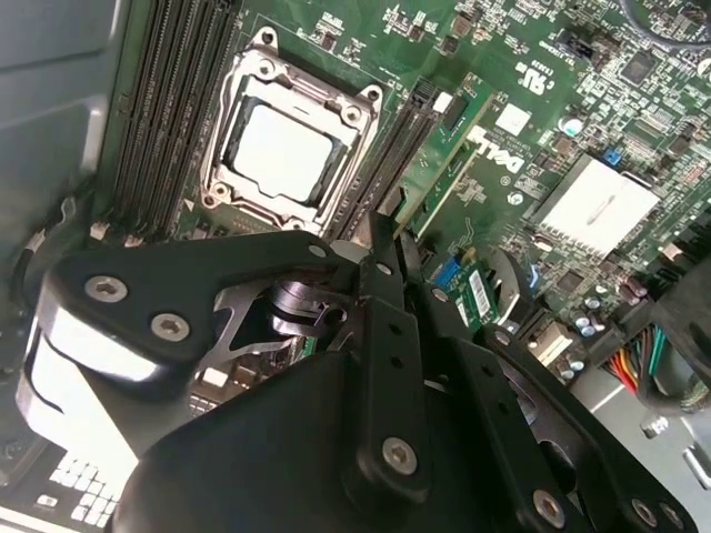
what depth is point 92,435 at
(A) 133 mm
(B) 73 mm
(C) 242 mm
B
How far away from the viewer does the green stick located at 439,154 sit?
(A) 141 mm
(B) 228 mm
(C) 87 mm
B
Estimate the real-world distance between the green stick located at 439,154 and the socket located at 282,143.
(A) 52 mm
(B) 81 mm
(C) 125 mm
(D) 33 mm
B
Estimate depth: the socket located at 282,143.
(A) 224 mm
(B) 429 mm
A
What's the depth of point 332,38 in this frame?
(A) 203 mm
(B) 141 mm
A
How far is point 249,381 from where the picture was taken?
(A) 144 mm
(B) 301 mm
B
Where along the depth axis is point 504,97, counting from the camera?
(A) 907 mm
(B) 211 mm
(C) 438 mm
B
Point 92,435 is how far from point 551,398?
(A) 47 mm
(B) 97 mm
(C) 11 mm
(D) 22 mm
B
